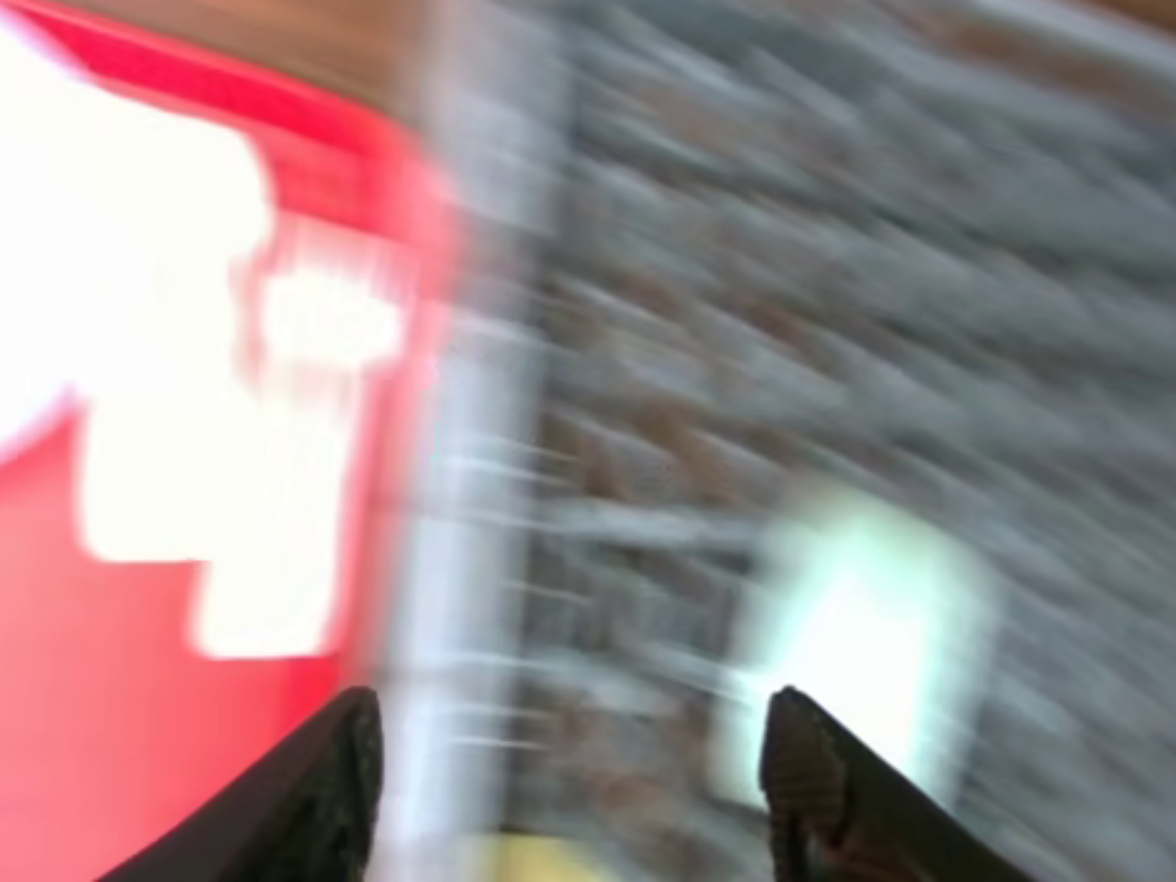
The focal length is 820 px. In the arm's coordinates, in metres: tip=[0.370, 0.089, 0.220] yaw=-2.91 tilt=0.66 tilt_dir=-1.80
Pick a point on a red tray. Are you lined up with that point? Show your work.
Red tray: at (13, 727)
Where the gripper would land if it went straight down: (379, 604)
Gap right in the picture: about -0.117 m
Gap up in the picture: about -0.039 m
Picture right, in the arm's axes = (cos(yaw), sin(yaw)) = (cos(-2.91), sin(-2.91)) = (-0.973, -0.230)
Picture up, in the arm's axes = (-sin(yaw), cos(yaw)) = (0.230, -0.973)
Move = gap right * picture right + gap up * picture up = -0.117 * (-0.973, -0.230) + (-0.039) * (0.230, -0.973) = (0.105, 0.065) m
Target = tip + move = (0.370, 0.089) + (0.105, 0.065) = (0.475, 0.154) m
Distance to move = sqrt(0.105^2 + 0.065^2) = 0.123 m
Lined up (within 0.02 m)? 0.123 >= 0.02, so no
